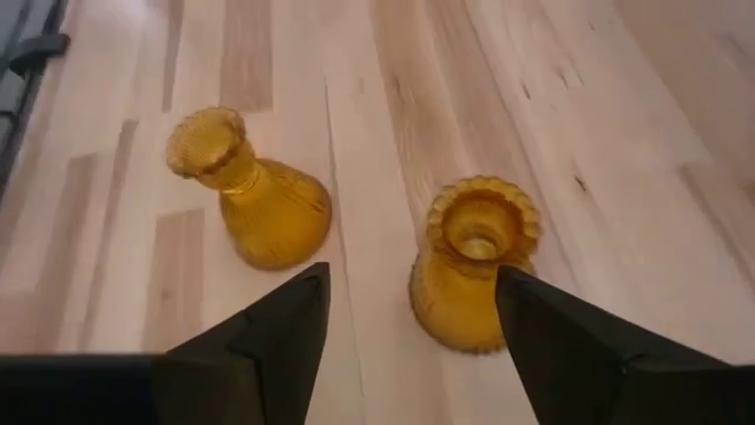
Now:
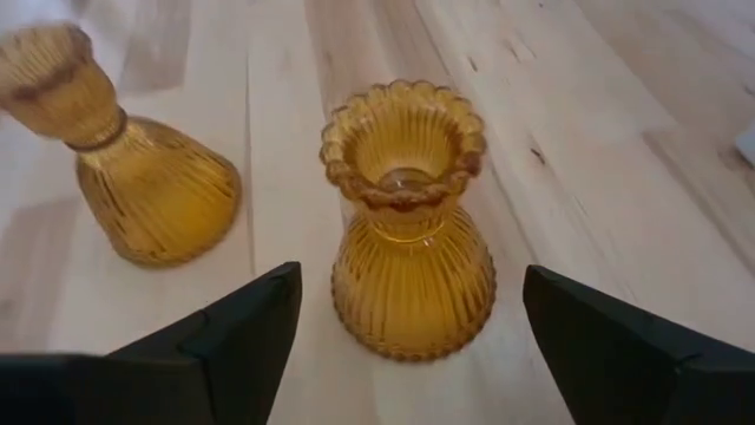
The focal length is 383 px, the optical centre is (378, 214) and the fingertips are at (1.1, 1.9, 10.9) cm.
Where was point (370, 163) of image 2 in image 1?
[454, 227]
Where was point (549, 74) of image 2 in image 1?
[595, 103]
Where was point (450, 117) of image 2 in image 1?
[515, 204]
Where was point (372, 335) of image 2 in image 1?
[442, 334]
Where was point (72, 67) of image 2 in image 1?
[237, 146]
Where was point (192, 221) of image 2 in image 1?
[298, 236]
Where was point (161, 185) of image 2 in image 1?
[277, 212]
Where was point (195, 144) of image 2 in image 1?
[297, 174]
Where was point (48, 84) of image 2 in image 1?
[223, 161]
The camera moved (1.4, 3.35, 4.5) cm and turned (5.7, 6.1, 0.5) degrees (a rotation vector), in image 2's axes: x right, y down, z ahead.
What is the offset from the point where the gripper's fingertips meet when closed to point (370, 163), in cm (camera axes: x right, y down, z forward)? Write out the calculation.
Match in image 1: (454, 227)
Lens distortion: small
Without the rotation = (454, 227) rotated by (-5.7, -6.1, -0.5) degrees = (413, 264)
Shift in y = 264 - 163 = 101 px
Pixels from centre = 264 - 214 = 50 px
Depth = (focal length · move down - pixels from centre · move ahead) / shift = (383 · 3.35 - 50 · 4.5) / 101 = (1283.05 - 225) / 101 = 1058.05 / 101 = 10.5 cm
Right of the camera = (x - centre x) · depth / focal length = (370 - 378) · 10.5 / 383 = -0.2 cm
Down from the camera = (y - centre y) · depth / focal length = (163 - 214) · 10.5 / 383 = -1.4 cm
Offset = (right, down, depth) - fingertips = (-0.2, -1.4, 10.5) - (1.1, 1.9, 10.9) = (-1.3, -3.3, -0.4) cm
Between the fingers? no
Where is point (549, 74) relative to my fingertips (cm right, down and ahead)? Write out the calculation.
Match in image 1: (595, 103)
Lens distortion: small
Without the rotation = (595, 103) rotated by (-5.7, -6.1, -0.5) degrees = (539, 146)
Shift in y = 146 - 74 = 72 px
Pixels from centre = 146 - 214 = -68 px
Depth = (focal length · move down - pixels from centre · move ahead) / shift = (383 · 3.35 - (-68) · 4.5) / 72 = (1283.05 - (-306)) / 72 = 1589.05 / 72 = 22.1 cm
Right of the camera = (x - centre x) · depth / focal length = (549 - 378) · 22.1 / 383 = 9.9 cm
Down from the camera = (y - centre y) · depth / focal length = (74 - 214) · 22.1 / 383 = -8.1 cm
Offset = (right, down, depth) - fingertips = (9.9, -8.1, 22.1) - (1.1, 1.9, 10.9) = (8.8, -10.0, 11.2) cm
Between the fingers? no
